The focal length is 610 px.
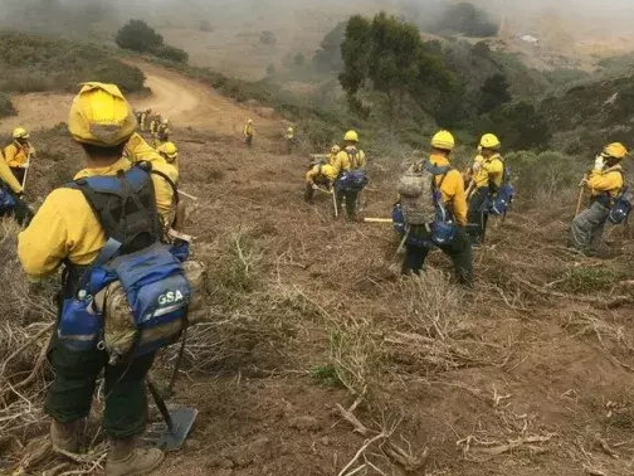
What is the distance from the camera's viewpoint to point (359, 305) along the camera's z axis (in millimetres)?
5206

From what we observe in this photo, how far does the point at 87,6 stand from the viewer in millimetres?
66475

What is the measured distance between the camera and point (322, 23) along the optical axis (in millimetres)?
76743

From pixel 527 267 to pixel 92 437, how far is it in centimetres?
477

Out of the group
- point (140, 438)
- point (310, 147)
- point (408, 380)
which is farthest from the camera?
point (310, 147)

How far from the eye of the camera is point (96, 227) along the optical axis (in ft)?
8.15

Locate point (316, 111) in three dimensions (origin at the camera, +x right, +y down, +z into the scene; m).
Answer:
(-0.03, -5.89, 28.42)

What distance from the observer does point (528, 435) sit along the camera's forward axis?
346cm

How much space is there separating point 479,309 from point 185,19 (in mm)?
76393

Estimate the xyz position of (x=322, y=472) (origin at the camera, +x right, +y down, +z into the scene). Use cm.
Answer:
(3, 111, 289)

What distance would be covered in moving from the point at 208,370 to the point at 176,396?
400 millimetres

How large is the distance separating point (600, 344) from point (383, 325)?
1.65 metres

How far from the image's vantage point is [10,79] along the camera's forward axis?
82.1ft

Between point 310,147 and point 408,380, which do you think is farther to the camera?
point 310,147

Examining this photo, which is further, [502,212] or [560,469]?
[502,212]

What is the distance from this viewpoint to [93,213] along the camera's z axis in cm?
246

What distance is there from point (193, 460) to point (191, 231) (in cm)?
496

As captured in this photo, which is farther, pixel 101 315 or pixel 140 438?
pixel 140 438

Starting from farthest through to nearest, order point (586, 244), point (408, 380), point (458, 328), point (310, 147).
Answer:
point (310, 147) → point (586, 244) → point (458, 328) → point (408, 380)

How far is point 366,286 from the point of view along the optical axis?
5.72 m

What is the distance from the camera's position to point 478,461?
3.15m

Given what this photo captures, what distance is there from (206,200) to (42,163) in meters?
4.97

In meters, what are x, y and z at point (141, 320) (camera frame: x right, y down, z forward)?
(-0.70, 0.33, 2.42)
